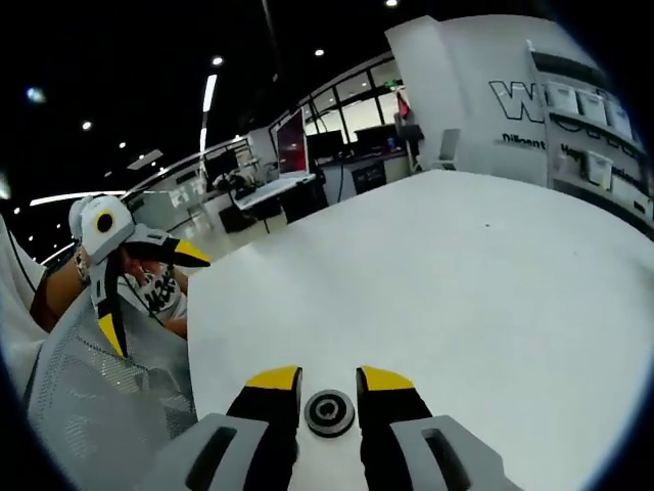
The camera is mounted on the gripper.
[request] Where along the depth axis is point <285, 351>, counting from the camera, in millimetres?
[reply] 237 millimetres
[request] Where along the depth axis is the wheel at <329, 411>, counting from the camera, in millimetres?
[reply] 146 millimetres
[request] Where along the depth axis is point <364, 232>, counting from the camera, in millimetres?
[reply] 471 millimetres
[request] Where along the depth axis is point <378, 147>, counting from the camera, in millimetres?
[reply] 2352 millimetres
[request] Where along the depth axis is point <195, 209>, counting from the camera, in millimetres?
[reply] 4308 millimetres
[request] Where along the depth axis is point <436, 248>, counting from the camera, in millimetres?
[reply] 350 millimetres
